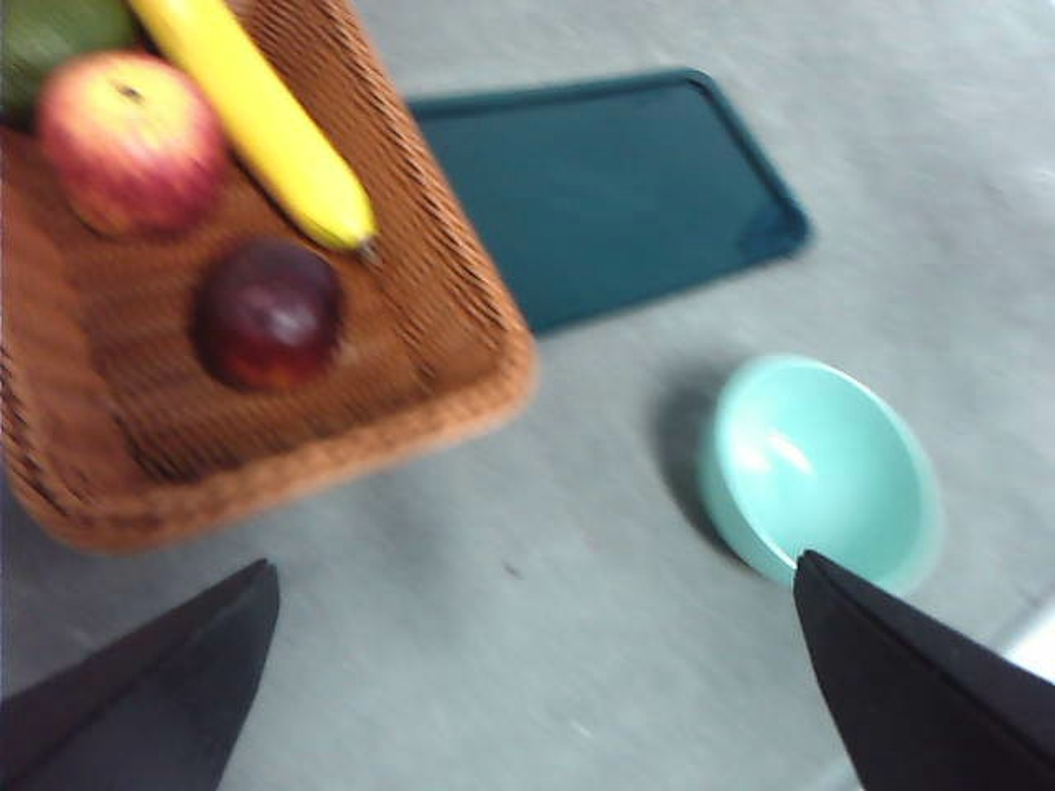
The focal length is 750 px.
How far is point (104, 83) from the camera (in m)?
0.295
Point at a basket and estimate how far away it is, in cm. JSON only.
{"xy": [478, 338], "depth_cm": 33.8}
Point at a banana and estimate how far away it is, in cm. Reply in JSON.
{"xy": [264, 119], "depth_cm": 34.8}
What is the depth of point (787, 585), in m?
0.395
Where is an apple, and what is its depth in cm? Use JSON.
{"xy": [129, 139], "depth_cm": 29.3}
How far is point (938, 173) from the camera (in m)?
0.610
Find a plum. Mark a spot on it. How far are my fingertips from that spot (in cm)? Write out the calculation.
Where the fingertips would meet: at (545, 576), depth ≈ 12.3 cm
Plum: at (271, 310), depth ≈ 28.9 cm
Ahead = object depth − fingertip depth = 28.9 − 12.3 = 16.6 cm
Right of the fingertips ≈ -10.5 cm
Down from the fingertips ≈ -6.3 cm
Distance = √(ahead² + right² + down²) = √(16.6² + (-10.5)² + (-6.3)²) = 20.6 cm
